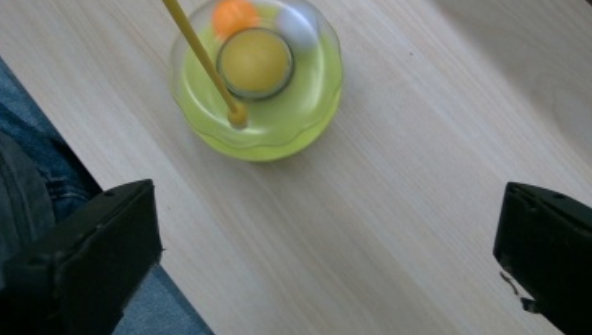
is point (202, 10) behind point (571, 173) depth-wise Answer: nope
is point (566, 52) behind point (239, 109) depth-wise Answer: yep
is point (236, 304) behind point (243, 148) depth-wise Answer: yep
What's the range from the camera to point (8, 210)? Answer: 21.3 centimetres
